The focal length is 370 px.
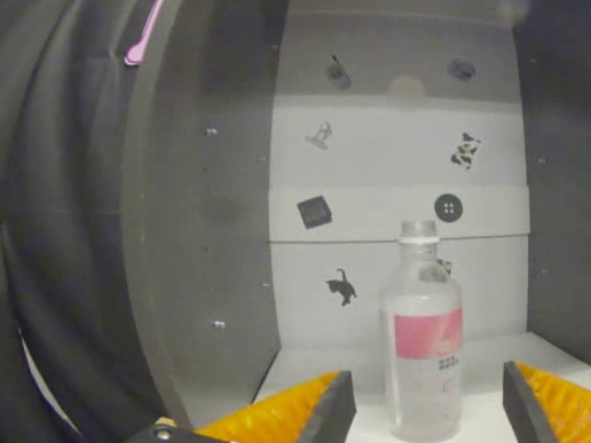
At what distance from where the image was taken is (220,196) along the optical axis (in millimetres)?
328

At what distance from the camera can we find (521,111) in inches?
17.79

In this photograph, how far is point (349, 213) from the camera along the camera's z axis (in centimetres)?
50.2

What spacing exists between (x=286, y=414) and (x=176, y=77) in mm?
223

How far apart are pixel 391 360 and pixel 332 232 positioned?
0.897 feet

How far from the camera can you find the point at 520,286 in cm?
46.0

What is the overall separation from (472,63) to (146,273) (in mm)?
542

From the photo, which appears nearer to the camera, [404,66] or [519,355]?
[519,355]

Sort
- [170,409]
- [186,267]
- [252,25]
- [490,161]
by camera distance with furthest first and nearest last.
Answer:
[490,161] > [252,25] > [186,267] > [170,409]

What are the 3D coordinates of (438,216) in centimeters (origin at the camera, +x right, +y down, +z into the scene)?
(19.7, -0.6, 47.9)

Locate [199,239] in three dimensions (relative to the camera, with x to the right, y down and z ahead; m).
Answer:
(-0.076, 0.017, 0.282)

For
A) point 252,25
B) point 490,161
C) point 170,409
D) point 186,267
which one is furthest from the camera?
point 490,161

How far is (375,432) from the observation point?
28.0 cm

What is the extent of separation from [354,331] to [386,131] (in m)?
0.332

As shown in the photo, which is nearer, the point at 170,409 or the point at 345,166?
the point at 170,409

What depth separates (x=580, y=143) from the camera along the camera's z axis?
308 millimetres

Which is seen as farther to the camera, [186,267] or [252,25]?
[252,25]

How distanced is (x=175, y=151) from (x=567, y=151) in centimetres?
41.6

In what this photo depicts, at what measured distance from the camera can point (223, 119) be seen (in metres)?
0.324

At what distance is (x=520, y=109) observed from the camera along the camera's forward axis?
1.487 feet

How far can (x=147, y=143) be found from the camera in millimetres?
199

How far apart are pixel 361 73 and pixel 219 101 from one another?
287 millimetres

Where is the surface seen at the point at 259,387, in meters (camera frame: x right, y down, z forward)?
(-0.057, 0.212, 0.384)
